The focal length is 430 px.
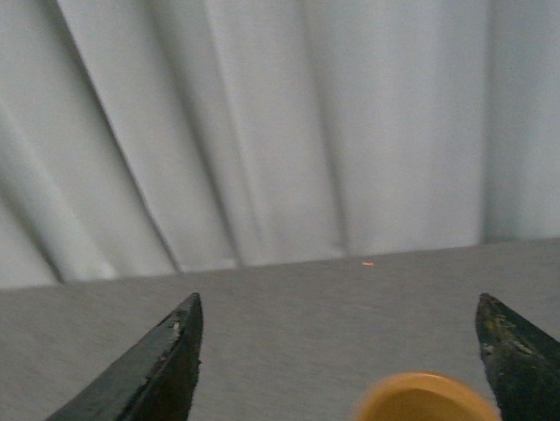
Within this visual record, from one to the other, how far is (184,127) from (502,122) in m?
0.35

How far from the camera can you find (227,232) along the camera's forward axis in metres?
0.56

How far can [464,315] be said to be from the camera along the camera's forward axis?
1.467 ft

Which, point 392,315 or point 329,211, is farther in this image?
point 329,211

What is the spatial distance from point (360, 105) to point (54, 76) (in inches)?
12.47

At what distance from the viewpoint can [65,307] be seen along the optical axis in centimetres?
54.2

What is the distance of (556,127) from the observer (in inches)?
17.31

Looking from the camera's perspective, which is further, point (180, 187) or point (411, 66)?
point (180, 187)

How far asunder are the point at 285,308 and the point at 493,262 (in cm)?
25.8

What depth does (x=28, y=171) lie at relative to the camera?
51.8 centimetres

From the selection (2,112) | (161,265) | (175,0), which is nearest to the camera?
(175,0)

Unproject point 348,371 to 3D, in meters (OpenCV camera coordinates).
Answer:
(0.067, 0.158, 0.413)

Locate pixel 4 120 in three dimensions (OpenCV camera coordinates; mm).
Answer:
(-302, -99, 475)

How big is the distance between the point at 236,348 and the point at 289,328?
6.1cm

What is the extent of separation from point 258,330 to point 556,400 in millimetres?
416

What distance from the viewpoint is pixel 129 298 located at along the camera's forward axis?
540 mm

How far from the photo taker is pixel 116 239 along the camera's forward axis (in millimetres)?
568

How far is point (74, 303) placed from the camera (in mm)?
546

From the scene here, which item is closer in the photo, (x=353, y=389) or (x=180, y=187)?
(x=353, y=389)

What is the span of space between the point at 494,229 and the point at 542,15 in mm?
255

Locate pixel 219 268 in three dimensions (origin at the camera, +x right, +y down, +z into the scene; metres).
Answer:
(-0.080, 0.077, 0.566)

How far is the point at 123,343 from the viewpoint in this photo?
48.4cm

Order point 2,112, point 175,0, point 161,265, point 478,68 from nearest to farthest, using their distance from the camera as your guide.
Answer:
point 175,0
point 478,68
point 2,112
point 161,265
